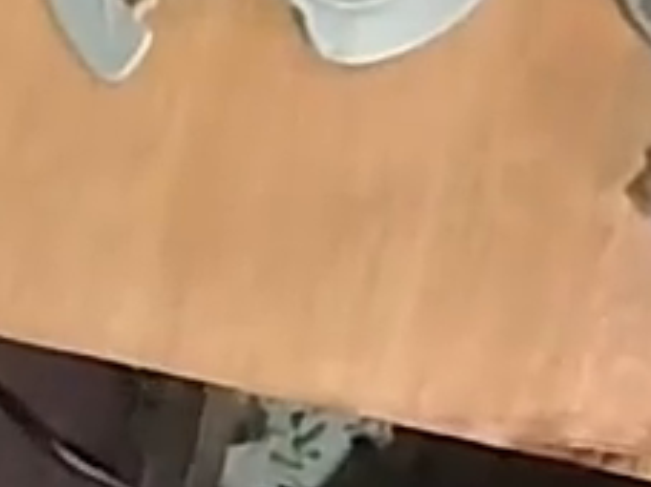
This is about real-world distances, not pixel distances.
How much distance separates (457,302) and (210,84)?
0.071 metres

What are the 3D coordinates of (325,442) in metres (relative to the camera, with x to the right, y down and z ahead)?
(0.000, 0.082, 0.754)

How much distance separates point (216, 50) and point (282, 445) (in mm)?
377

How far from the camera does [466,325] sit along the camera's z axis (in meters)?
0.396

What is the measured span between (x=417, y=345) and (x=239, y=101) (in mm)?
65

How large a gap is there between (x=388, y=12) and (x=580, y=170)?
0.054 meters

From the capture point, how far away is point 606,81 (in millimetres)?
392

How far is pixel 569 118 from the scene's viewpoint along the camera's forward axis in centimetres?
39.3

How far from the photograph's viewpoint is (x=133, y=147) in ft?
1.285

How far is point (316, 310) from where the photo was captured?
394 millimetres

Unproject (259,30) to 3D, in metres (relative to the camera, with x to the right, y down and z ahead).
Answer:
(-0.014, -0.046, 0.390)

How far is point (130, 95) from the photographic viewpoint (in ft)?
1.281

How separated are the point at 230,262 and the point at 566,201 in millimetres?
74

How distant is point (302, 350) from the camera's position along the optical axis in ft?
1.293

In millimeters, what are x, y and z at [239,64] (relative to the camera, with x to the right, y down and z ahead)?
(-18, -38, 390)

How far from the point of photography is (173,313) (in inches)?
15.51

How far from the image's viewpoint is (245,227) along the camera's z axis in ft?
1.291
